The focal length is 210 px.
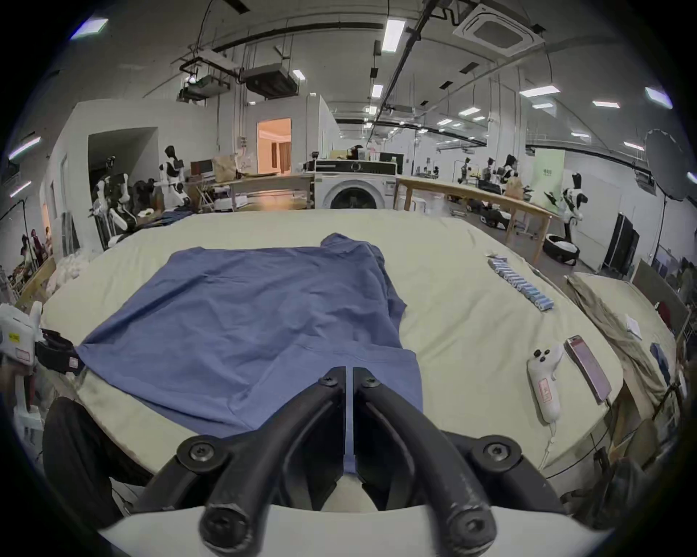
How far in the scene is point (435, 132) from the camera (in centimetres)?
581.7

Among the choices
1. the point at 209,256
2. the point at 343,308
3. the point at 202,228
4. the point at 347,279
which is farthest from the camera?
the point at 202,228

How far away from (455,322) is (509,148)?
690.0cm

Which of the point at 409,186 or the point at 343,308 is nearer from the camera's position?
the point at 343,308

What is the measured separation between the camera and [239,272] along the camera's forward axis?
1.386ft

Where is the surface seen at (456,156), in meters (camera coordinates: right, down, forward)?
(3.849, -4.343, 5.851)

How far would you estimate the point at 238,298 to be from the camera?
1.122ft

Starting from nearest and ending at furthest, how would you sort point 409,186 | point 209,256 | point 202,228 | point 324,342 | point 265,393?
1. point 265,393
2. point 324,342
3. point 209,256
4. point 202,228
5. point 409,186

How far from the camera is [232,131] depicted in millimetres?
4282

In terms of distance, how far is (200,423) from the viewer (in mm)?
153

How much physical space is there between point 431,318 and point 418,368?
0.124 meters

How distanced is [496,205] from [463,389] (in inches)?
174.55

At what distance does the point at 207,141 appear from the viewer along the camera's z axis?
4.047 metres

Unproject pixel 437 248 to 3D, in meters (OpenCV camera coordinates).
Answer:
(0.288, -0.099, 0.620)

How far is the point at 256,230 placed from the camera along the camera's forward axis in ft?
2.417

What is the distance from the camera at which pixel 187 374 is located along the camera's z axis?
0.199 metres

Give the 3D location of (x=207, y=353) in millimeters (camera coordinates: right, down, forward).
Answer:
(-200, 105, 237)

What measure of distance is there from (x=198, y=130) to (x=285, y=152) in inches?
111.49

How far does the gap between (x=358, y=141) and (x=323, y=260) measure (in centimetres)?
821.2

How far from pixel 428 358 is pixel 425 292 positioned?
0.557 feet

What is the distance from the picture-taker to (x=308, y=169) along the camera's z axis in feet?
8.440

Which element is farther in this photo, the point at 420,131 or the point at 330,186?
the point at 420,131

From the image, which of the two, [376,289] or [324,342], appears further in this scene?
[376,289]
